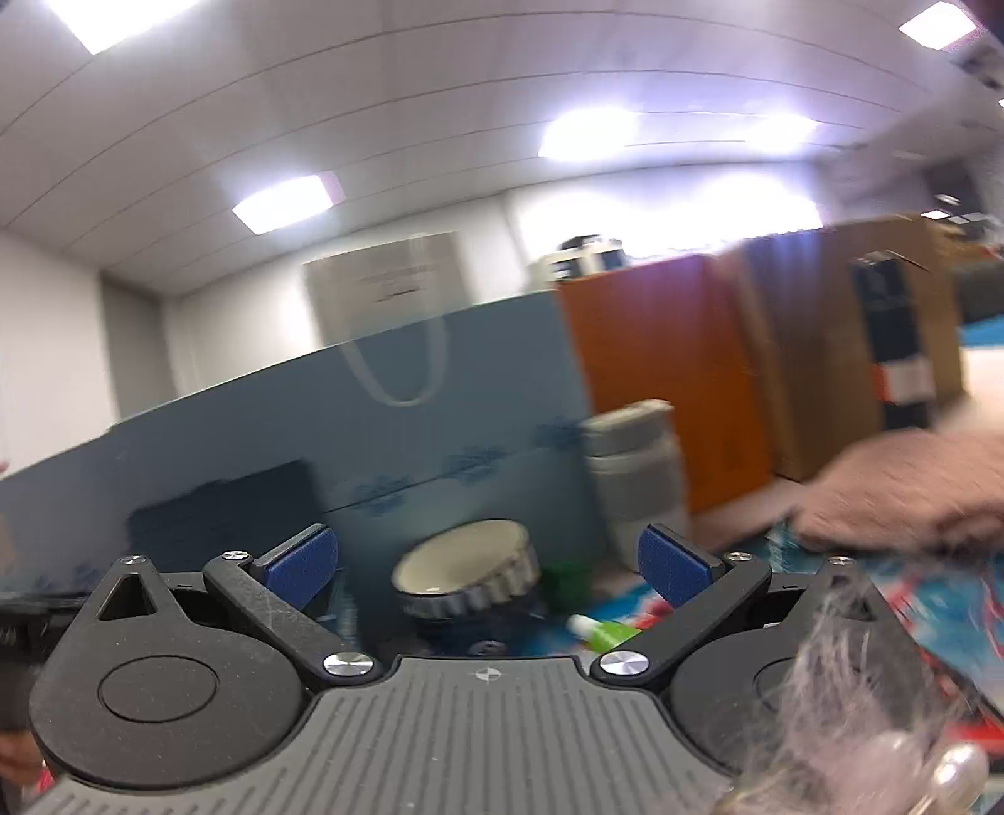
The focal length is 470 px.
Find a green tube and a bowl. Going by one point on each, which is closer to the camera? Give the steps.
Green tube: at (603, 630), depth ≈ 28.4 cm
Bowl: at (468, 568), depth ≈ 32.9 cm
Comparison: 28.4 < 32.9
Answer: green tube
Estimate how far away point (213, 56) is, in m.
1.29
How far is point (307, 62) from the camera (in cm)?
160.7
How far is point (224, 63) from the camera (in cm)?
136.8
